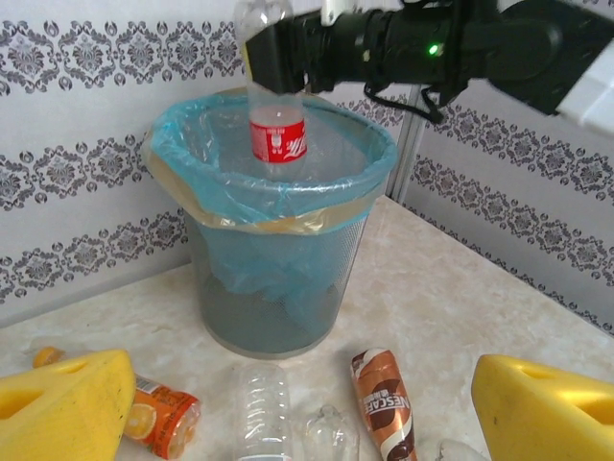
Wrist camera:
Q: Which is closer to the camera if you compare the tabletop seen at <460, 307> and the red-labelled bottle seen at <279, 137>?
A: In this photo, of the tabletop seen at <460, 307> and the red-labelled bottle seen at <279, 137>, the one closer to the camera is the red-labelled bottle.
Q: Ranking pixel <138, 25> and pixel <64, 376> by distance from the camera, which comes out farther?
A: In this photo, of pixel <138, 25> and pixel <64, 376>, the more distant one is pixel <138, 25>.
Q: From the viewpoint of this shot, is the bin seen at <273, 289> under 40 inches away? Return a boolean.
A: true
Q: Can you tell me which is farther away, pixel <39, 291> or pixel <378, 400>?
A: Between pixel <378, 400> and pixel <39, 291>, the one that lies farther from the camera is pixel <39, 291>.
